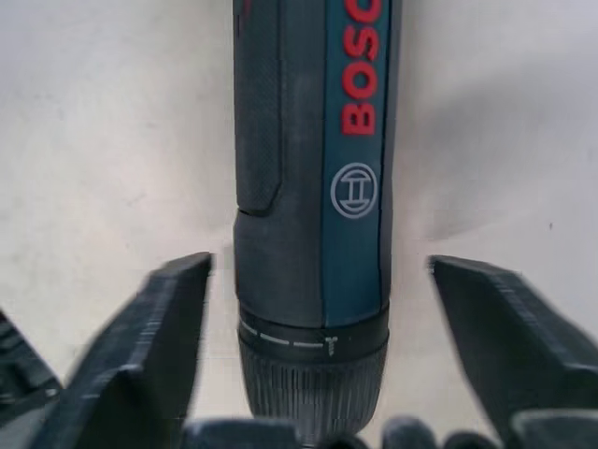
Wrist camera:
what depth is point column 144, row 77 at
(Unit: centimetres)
about 10.1 centimetres

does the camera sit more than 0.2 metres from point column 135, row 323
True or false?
false

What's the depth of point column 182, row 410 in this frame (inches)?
about 3.0 inches

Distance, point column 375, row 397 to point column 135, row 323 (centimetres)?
about 6.8 centimetres

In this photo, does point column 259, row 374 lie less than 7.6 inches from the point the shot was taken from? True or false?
true

